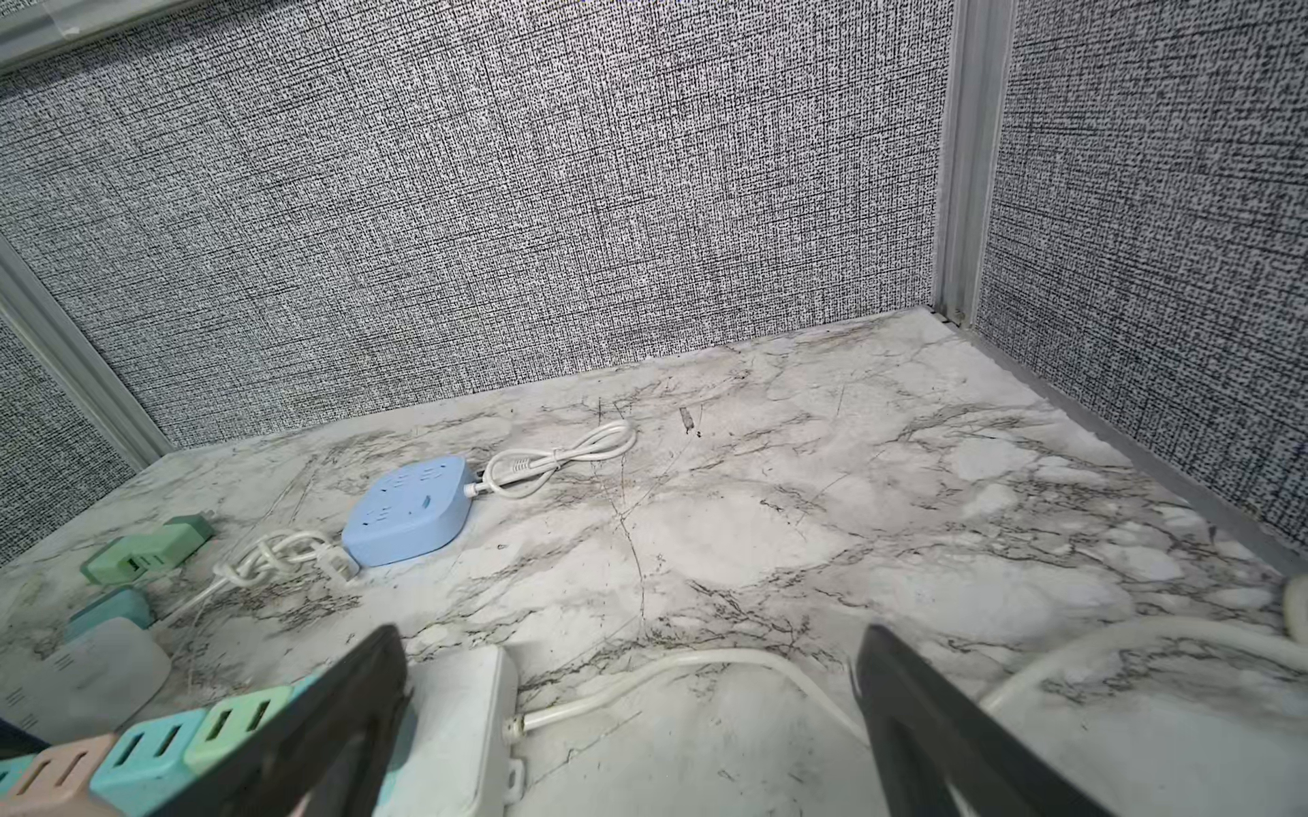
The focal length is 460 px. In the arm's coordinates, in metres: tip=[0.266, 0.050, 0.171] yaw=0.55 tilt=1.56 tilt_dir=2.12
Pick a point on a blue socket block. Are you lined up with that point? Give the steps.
Blue socket block: pixel (411, 512)
Going straight down, the gripper lands: below the picture
Error right in the picture ≈ -0.235 m
Error up in the picture ≈ 0.248 m
Picture right, in the arm's axes = (cos(yaw), sin(yaw)) = (cos(0.55), sin(0.55)) = (0.853, 0.523)
Picture up, in the arm's axes = (-sin(yaw), cos(yaw)) = (-0.523, 0.853)
Move = error right · picture right + error up · picture up = -0.235 · (0.853, 0.523) + 0.248 · (-0.523, 0.853) = (-0.330, 0.089) m
Goal = tip + move = (0.266, 0.050) + (-0.330, 0.089) = (-0.064, 0.139) m
Distance to move = √((-0.330)² + 0.089²) = 0.342 m
Lined up (within 0.02 m)? 0.342 ≥ 0.02, so no
